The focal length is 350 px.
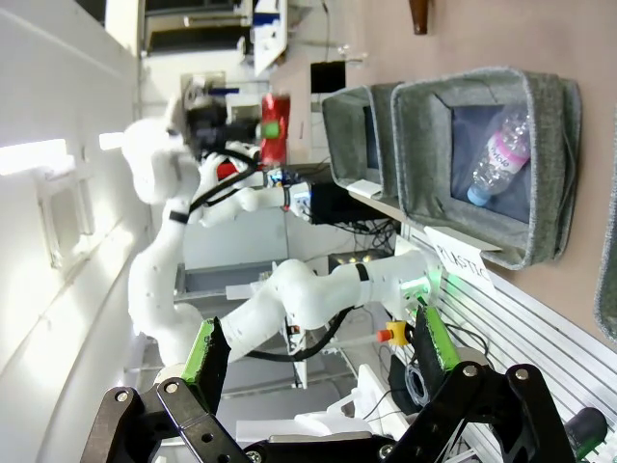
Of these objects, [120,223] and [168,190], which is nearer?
[168,190]

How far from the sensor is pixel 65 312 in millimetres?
2120

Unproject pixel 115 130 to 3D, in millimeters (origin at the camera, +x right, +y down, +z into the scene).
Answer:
(-2417, -1340, 3780)

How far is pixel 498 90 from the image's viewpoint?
39.2 centimetres

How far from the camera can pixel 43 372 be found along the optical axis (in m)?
1.638

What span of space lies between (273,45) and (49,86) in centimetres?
193.6

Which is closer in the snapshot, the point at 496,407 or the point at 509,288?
the point at 496,407

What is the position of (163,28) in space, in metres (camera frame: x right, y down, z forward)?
(-2.353, -3.392, 4.628)

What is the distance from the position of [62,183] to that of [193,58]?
12.178ft

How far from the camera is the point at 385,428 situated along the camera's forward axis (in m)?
0.914

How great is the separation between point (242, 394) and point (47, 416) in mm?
1935

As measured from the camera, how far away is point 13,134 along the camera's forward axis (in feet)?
5.371

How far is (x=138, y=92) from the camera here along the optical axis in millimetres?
4929

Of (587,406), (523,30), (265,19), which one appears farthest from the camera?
(265,19)

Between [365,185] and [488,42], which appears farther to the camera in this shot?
[365,185]

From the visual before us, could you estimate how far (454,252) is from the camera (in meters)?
0.478

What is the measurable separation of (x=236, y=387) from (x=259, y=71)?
288.3 centimetres

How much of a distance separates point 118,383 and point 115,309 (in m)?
0.781

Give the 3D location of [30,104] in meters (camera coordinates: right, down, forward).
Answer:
(-2.012, -0.964, 1.822)

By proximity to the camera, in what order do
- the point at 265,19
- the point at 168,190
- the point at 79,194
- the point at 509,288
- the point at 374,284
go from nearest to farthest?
the point at 509,288, the point at 168,190, the point at 374,284, the point at 265,19, the point at 79,194

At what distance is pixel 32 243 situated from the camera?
1835 millimetres

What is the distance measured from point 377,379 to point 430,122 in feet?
2.641

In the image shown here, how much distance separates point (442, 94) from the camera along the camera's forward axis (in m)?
0.507
